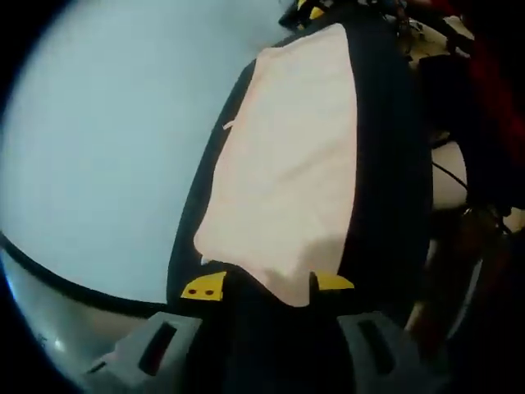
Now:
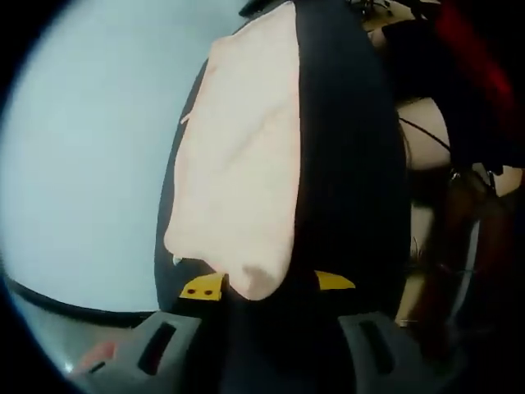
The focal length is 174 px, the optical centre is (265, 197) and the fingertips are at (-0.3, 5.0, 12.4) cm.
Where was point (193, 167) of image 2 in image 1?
[232, 176]
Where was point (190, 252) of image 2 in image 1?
[225, 256]
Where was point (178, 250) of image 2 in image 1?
[209, 252]
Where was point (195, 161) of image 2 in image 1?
[235, 170]
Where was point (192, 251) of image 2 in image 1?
[227, 256]
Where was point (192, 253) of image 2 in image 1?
[227, 257]
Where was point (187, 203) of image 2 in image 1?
[222, 209]
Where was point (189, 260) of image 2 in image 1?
[219, 263]
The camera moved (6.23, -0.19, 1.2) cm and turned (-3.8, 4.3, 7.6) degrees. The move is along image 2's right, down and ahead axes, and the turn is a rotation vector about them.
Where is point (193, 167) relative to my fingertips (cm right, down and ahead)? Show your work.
Same point in image 1: (232, 176)
Lens distortion: too large to triangulate
Estimated depth ≈ 32.0 cm
Right of the camera ≈ -14.4 cm
Down from the camera ≈ -5.9 cm
Offset = (right, down, depth) − fingertips = (-14.4, -5.9, 32.0) − (-0.3, 5.0, 12.4) = (-14.1, -10.9, 19.6) cm
If I closed now, would that point be between the fingertips? no
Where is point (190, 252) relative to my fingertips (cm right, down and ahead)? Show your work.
Same point in image 1: (225, 256)
Lens distortion: too large to triangulate
Estimated depth ≈ 26.9 cm
Right of the camera ≈ -13.0 cm
Down from the camera ≈ 9.4 cm
Offset = (right, down, depth) − fingertips = (-13.0, 9.4, 26.9) − (-0.3, 5.0, 12.4) = (-12.7, 4.4, 14.5) cm
If I closed now, would that point be between the fingertips? no
